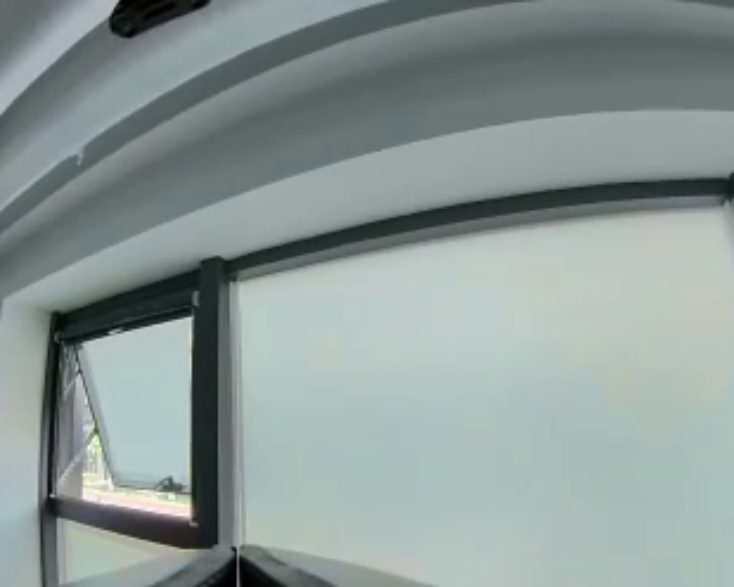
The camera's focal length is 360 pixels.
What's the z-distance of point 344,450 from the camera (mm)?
Depth: 908 millimeters.

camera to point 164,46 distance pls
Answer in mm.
About 629 millimeters from the camera.

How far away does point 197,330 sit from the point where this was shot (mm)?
About 1014 millimeters from the camera.

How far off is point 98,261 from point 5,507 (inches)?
Estimated: 42.1 inches.

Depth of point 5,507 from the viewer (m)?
About 0.725 meters from the camera.

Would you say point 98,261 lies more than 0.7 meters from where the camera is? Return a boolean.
true

